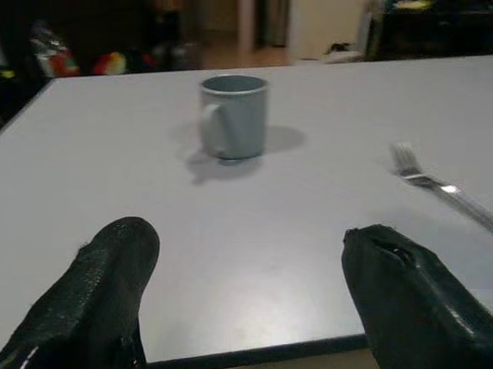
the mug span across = 0.075 meters
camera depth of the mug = 0.370 meters
